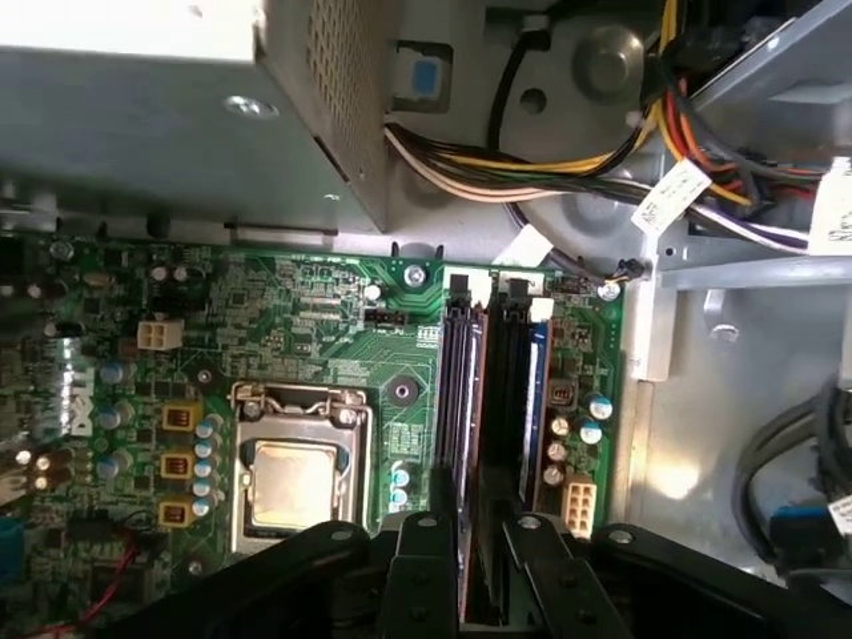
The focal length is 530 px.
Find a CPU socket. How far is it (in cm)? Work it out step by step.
Location: (302, 442)
Edges: (234, 467), (369, 467)
Apparent size = 369 - 234 = 135 px
Actual size: about 5.0 cm
Distance = focal length * actual size / apparent size = 530 * 5.0 / 135 = 19.6 cm
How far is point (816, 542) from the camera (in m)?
0.194
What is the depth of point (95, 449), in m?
0.200
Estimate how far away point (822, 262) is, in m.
0.115
